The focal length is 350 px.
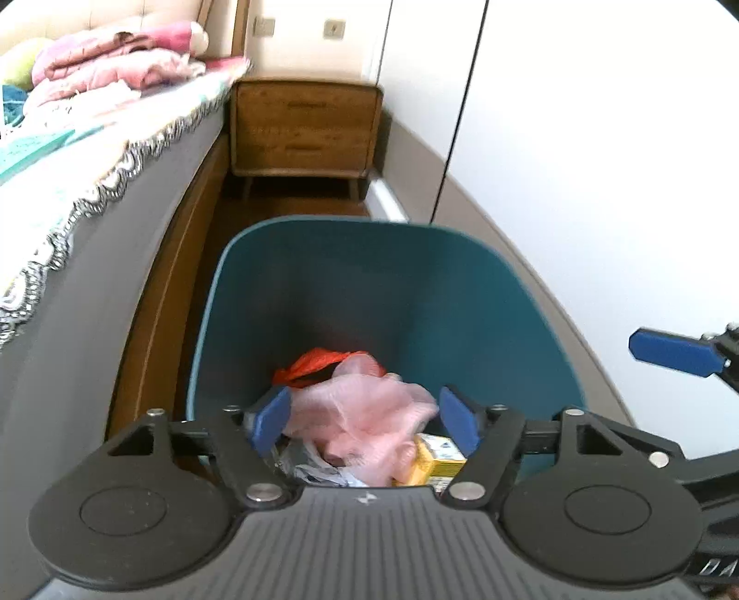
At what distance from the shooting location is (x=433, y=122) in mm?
727

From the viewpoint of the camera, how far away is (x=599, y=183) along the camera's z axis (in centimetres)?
31.7

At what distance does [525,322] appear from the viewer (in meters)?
0.237

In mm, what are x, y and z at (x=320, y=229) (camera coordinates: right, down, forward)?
(-36, -61, 269)

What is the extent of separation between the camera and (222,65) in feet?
2.932

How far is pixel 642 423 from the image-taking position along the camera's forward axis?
26.2 centimetres

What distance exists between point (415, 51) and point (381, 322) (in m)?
0.866

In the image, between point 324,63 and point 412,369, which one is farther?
point 324,63

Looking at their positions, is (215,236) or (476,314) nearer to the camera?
(476,314)

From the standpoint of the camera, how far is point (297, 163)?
1070 millimetres

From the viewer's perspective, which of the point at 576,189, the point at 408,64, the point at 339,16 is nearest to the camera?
the point at 576,189

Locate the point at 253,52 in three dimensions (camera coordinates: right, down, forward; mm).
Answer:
(-442, -997, 1031)

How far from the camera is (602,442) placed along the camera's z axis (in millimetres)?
71

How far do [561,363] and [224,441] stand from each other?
0.652ft

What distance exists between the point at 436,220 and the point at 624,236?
0.488 m

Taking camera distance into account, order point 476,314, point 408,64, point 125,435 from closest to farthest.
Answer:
1. point 125,435
2. point 476,314
3. point 408,64

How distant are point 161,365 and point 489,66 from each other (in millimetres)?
709

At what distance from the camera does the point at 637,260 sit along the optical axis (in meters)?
0.278

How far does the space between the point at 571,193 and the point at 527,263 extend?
0.131 metres

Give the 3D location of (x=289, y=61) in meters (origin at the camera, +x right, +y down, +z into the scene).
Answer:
(-0.306, -0.975, 1.096)

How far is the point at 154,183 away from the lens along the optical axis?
40.1 cm

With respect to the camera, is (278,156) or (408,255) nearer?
(408,255)

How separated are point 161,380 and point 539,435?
438mm
